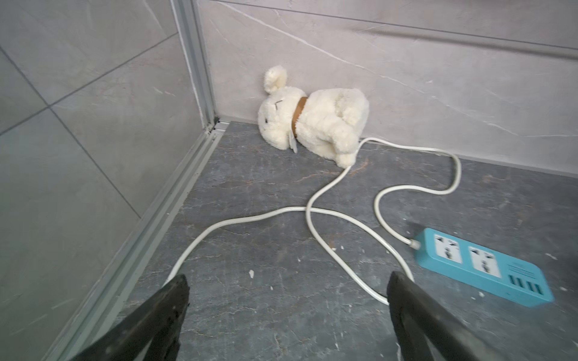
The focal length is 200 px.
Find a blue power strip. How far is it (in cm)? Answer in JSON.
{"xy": [502, 275], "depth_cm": 28.6}
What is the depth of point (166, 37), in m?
0.384
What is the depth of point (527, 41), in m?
0.352
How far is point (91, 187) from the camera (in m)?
0.285
